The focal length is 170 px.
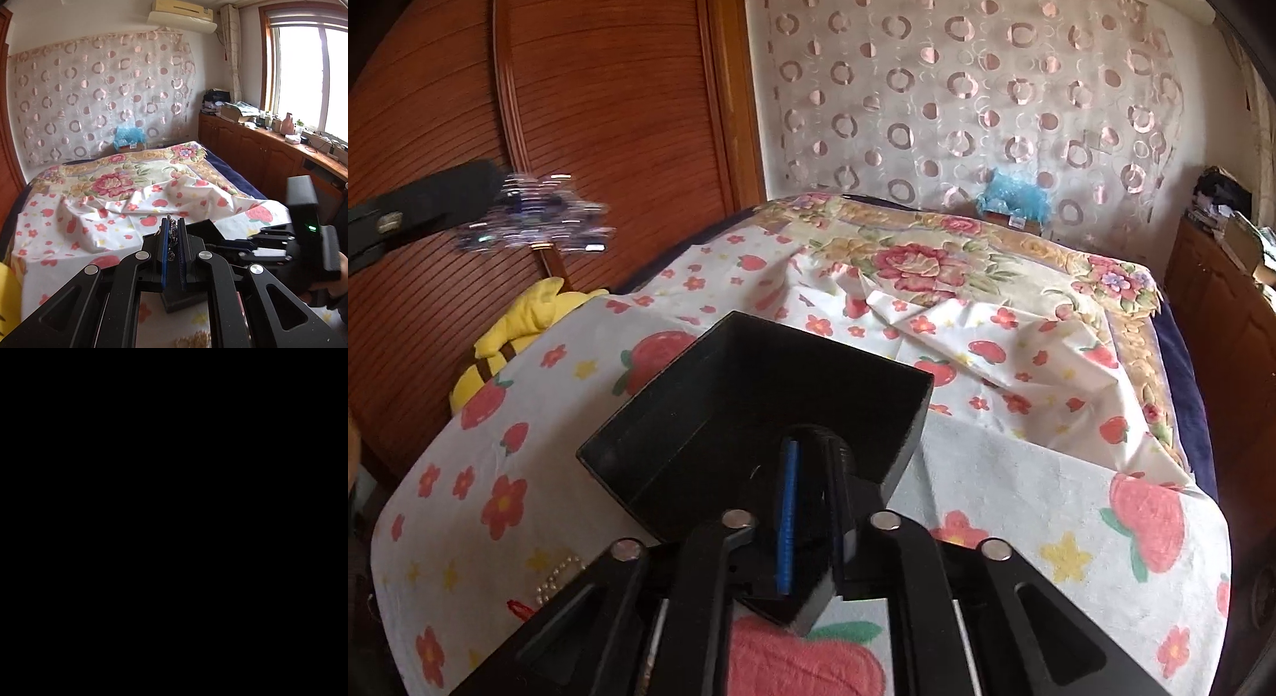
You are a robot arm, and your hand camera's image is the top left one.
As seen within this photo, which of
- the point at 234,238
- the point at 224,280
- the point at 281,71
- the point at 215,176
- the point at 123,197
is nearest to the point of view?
the point at 224,280

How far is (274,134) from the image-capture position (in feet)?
4.40

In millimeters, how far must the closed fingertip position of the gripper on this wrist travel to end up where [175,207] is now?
673

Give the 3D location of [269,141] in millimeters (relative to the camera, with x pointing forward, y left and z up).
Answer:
(1269, -846, 303)

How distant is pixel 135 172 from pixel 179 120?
4.023ft

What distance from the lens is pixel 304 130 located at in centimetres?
121.1

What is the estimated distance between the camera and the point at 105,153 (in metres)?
1.91

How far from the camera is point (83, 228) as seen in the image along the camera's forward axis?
54.7 centimetres

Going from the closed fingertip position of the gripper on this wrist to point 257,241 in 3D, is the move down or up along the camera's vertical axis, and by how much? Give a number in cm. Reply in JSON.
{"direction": "down", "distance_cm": 5.3}

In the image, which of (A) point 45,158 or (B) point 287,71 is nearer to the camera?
(B) point 287,71

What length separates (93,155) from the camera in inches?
72.90

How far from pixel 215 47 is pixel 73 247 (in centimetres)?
261.3

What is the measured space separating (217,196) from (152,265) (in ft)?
2.19

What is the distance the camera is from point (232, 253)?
7.58 inches

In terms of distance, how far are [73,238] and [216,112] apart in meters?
2.00

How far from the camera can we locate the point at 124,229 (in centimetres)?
64.4

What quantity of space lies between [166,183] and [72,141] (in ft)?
4.62

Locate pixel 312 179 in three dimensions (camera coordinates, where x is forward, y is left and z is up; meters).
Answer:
(0.928, -1.065, -0.023)

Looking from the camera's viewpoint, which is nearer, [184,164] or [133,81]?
[184,164]

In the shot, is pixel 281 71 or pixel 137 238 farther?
pixel 281 71

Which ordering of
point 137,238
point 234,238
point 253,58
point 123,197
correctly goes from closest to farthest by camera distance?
point 234,238, point 137,238, point 123,197, point 253,58

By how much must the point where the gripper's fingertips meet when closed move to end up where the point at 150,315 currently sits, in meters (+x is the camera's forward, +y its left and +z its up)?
(0.049, 0.035, -0.171)

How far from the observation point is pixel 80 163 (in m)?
1.20

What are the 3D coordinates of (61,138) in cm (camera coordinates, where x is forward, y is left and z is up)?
(157.6, 131.3, 43.6)

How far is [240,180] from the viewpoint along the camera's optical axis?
3.418 feet

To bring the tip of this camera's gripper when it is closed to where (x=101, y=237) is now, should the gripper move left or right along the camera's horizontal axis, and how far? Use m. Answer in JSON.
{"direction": "left", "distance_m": 0.269}

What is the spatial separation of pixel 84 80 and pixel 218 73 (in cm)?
175.9
